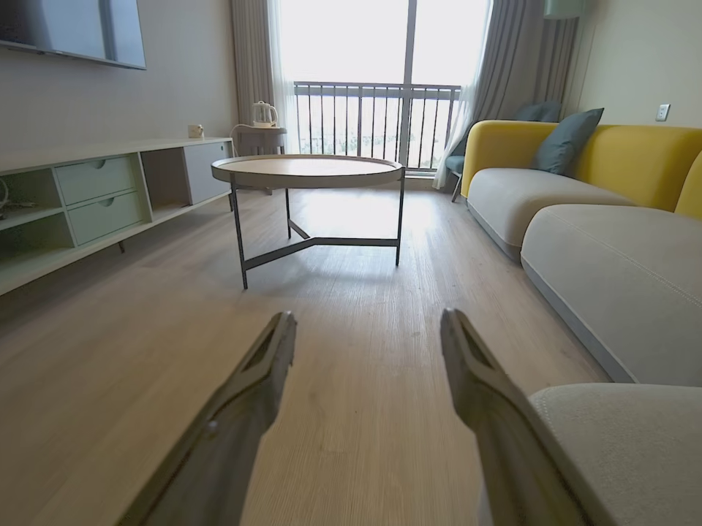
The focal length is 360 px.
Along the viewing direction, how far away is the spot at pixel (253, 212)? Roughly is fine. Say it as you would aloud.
two hundred sixty centimetres
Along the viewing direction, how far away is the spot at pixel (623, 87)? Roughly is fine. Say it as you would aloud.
two hundred sixteen centimetres
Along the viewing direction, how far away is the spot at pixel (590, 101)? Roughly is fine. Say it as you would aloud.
two hundred fifty-five centimetres
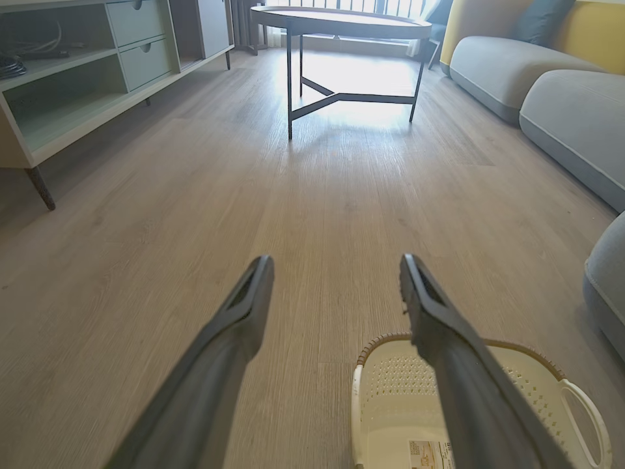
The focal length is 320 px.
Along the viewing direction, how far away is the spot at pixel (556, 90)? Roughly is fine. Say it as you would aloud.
one hundred twenty-two centimetres
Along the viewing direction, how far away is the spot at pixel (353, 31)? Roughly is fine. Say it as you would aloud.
one hundred fourteen centimetres
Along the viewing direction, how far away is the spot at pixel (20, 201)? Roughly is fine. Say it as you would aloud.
one hundred four centimetres
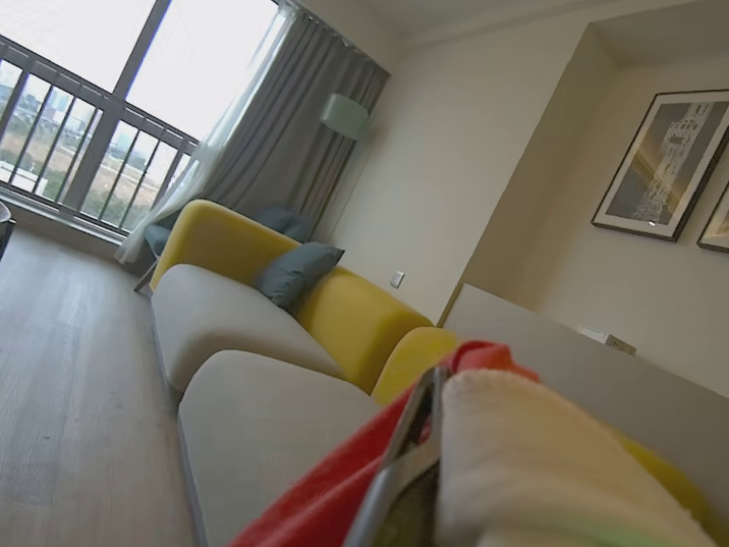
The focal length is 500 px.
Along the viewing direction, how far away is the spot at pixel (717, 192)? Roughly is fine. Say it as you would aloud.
one hundred fifty centimetres
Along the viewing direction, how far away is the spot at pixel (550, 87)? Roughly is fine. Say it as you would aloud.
two hundred eight centimetres
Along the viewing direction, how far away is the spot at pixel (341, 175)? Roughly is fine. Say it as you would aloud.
three hundred sixty-seven centimetres
